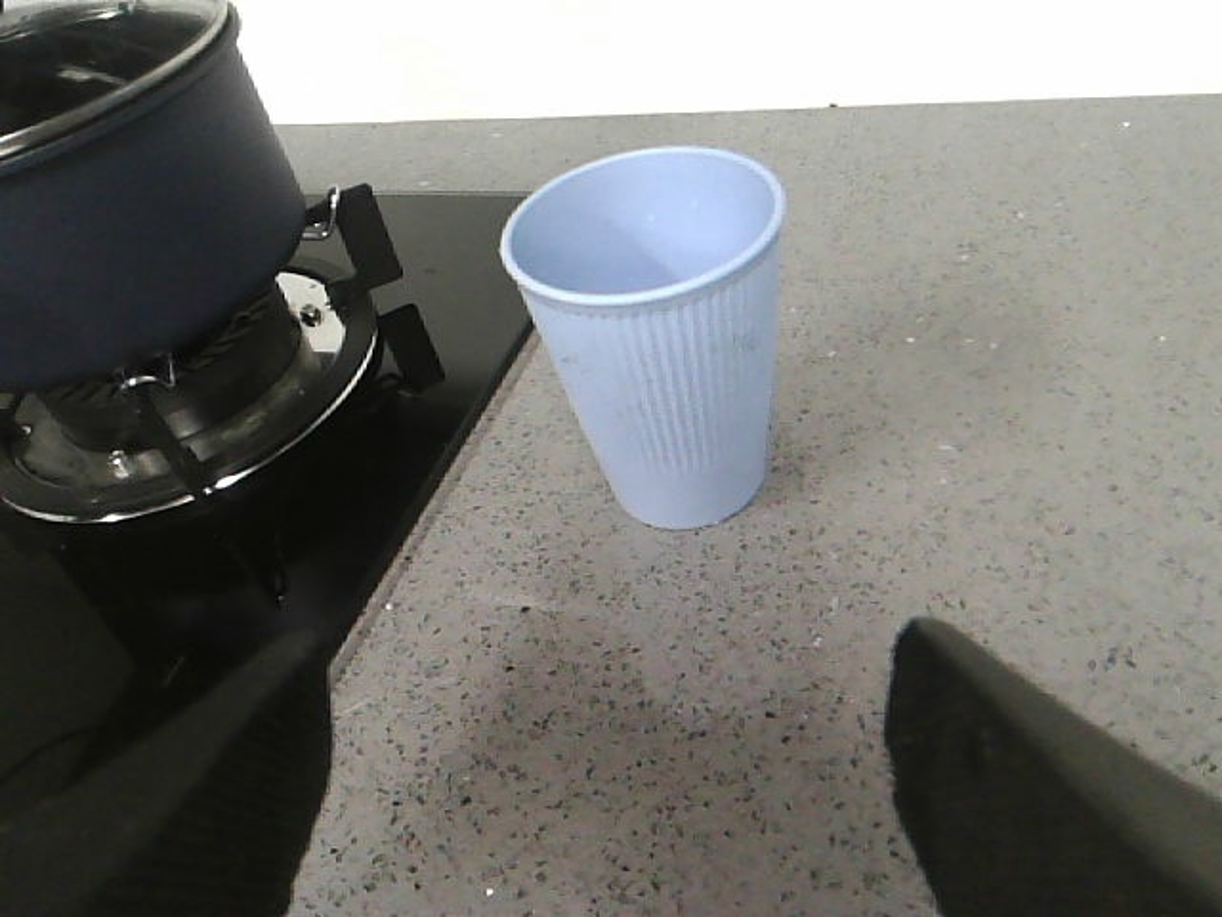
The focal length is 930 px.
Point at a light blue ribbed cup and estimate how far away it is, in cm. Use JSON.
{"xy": [659, 363], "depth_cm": 25.7}
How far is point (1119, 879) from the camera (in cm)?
6.8
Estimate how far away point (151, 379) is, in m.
0.337
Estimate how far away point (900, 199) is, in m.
0.448
